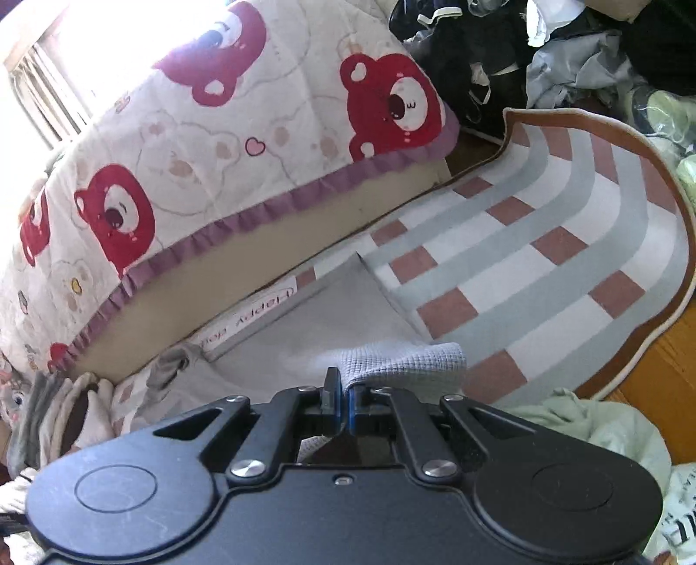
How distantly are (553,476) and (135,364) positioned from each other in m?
1.017

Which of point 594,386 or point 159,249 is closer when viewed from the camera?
point 594,386

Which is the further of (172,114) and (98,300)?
(98,300)

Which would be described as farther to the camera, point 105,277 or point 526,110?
point 105,277

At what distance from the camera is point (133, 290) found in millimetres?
598

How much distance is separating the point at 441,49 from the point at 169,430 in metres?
0.697

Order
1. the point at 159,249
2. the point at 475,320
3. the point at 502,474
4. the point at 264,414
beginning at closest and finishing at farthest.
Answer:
the point at 502,474 → the point at 264,414 → the point at 475,320 → the point at 159,249

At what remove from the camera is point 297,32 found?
430mm

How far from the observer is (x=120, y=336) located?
74.6 centimetres

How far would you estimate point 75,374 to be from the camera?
792mm

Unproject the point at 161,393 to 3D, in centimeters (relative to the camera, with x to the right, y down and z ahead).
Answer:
(-41.5, 20.4, 64.2)

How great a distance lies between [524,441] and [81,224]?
2.767 ft

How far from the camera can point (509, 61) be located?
39.7cm

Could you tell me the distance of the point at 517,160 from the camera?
0.561 metres

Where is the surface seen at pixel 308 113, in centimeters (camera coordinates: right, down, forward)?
(-6.4, -35.1, 51.9)

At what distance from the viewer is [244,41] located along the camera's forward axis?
0.426 metres

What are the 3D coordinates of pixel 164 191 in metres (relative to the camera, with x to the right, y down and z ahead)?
(-0.361, -0.229, 0.558)

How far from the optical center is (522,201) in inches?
19.43

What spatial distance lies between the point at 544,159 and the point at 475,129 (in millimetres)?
253

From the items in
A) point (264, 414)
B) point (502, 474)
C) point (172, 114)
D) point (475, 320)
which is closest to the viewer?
point (502, 474)

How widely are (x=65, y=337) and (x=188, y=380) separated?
51.7cm

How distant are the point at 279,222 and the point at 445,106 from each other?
1.360 feet

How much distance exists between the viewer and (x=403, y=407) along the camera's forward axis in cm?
8.6
